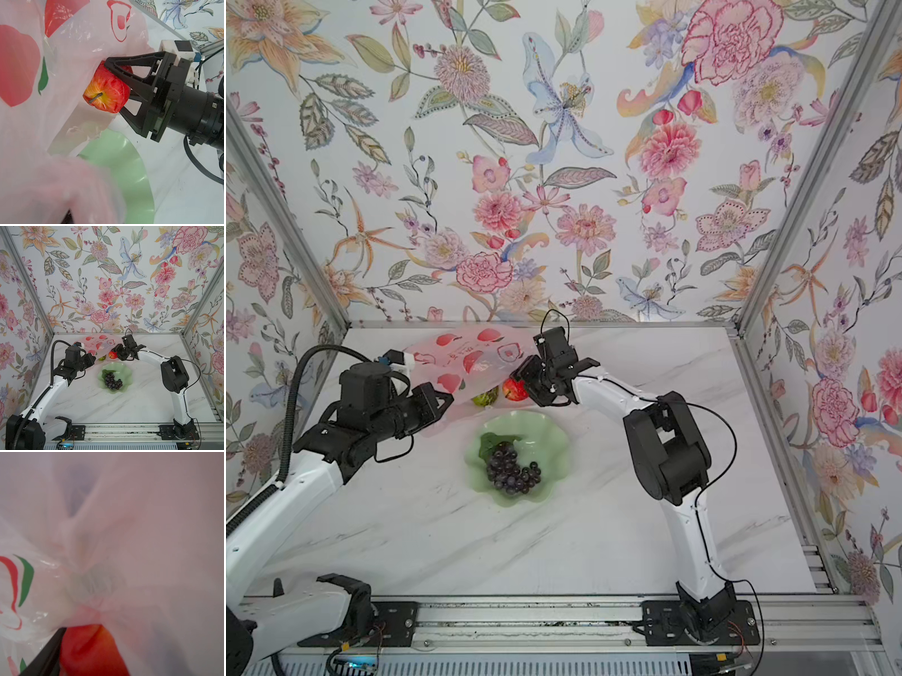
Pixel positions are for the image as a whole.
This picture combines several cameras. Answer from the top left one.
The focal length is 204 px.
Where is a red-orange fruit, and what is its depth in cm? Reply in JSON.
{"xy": [105, 94], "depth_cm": 25.7}
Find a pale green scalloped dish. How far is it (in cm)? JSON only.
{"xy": [119, 168], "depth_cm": 32.9}
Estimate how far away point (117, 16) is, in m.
0.234
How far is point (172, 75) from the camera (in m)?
0.230
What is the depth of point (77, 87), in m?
0.195
